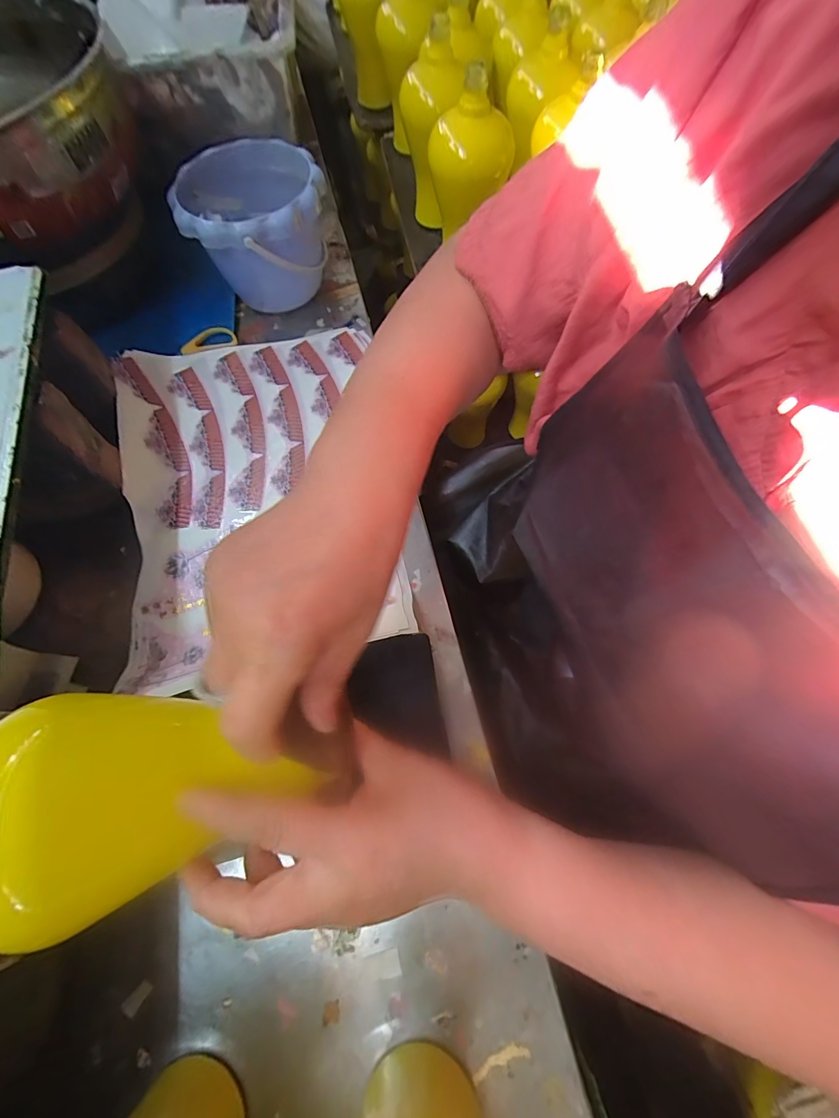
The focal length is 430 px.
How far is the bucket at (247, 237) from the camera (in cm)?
48.4
